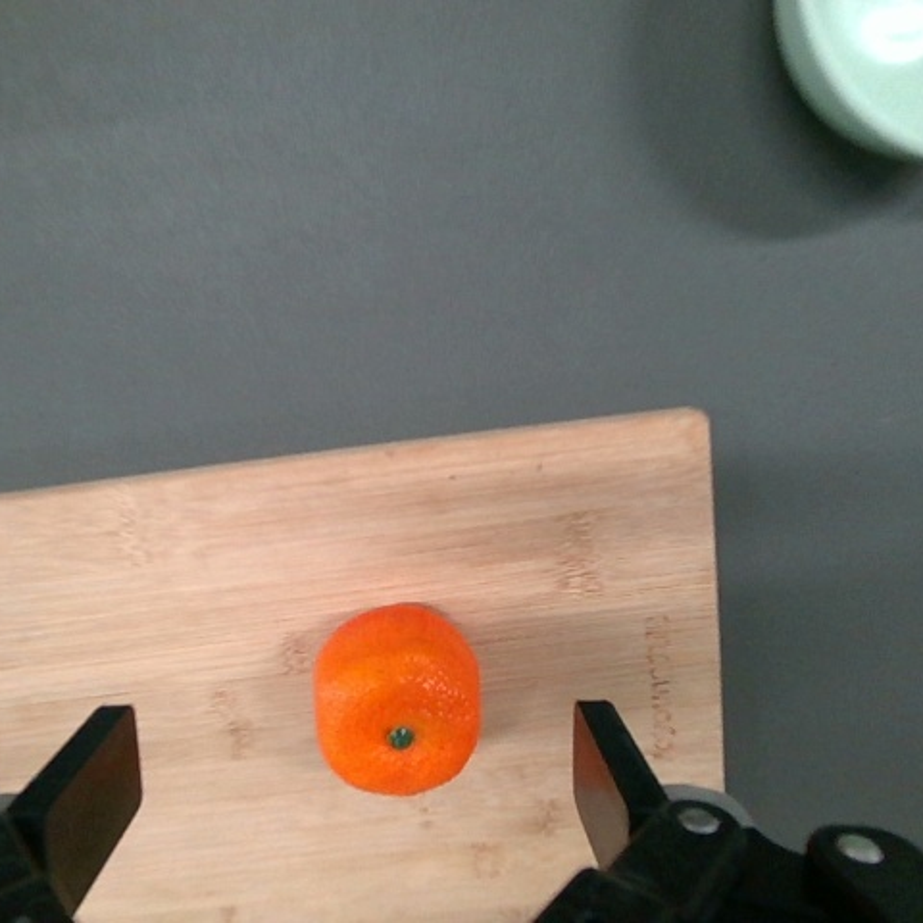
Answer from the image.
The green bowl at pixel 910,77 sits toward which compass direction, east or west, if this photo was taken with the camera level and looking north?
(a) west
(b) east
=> (b) east
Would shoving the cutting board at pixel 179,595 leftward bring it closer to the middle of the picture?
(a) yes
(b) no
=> (b) no
